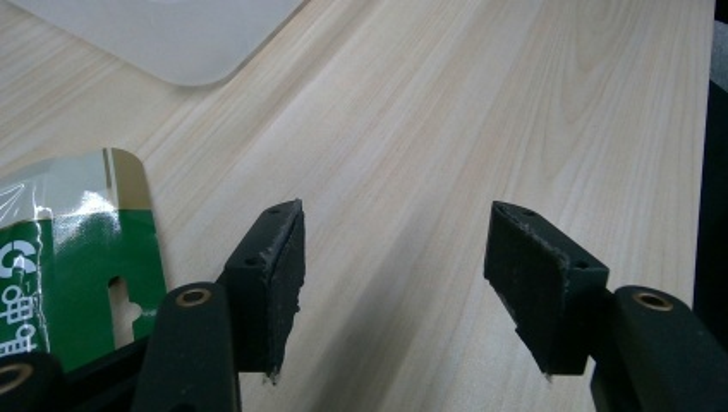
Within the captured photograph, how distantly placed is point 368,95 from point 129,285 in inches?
4.98

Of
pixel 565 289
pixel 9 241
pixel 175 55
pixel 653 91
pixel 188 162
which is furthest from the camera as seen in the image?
pixel 653 91

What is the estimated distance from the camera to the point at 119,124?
15.6 centimetres

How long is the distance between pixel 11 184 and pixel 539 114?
22.1 centimetres

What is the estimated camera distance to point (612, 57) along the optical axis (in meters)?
0.215

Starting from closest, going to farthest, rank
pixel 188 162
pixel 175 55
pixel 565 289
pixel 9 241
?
pixel 565 289, pixel 9 241, pixel 188 162, pixel 175 55

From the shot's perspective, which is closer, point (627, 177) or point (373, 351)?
point (373, 351)

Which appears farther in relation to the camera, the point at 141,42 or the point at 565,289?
the point at 141,42

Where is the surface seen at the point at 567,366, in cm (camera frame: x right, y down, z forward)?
(3.8, 3.0, 7.0)

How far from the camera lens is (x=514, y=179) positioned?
0.548ft

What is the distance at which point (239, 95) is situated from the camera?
0.560 feet

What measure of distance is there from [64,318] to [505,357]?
14.5cm

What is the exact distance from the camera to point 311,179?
155mm

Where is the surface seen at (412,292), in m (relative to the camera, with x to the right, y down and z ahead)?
(0.018, 0.032, 0.139)

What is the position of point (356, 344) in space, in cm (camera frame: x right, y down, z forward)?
(-0.3, 4.8, 12.8)

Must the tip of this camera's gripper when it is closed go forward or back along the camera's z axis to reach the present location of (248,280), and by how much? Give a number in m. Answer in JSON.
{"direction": "back", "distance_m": 0.044}

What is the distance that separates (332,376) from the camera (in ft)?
0.404

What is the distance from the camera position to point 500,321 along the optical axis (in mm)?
138

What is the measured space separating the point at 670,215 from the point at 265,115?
0.190m

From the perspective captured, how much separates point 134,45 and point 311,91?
85mm

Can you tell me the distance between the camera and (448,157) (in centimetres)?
16.9

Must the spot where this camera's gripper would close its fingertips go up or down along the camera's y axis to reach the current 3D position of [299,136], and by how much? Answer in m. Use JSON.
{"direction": "up", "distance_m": 0.038}

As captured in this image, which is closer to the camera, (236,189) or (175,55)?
(236,189)

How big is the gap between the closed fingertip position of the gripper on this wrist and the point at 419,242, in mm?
38

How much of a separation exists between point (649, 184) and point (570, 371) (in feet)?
0.487

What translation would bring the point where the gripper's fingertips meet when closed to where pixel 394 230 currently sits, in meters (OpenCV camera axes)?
(0.002, 0.002, 0.036)

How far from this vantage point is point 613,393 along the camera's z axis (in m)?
0.061
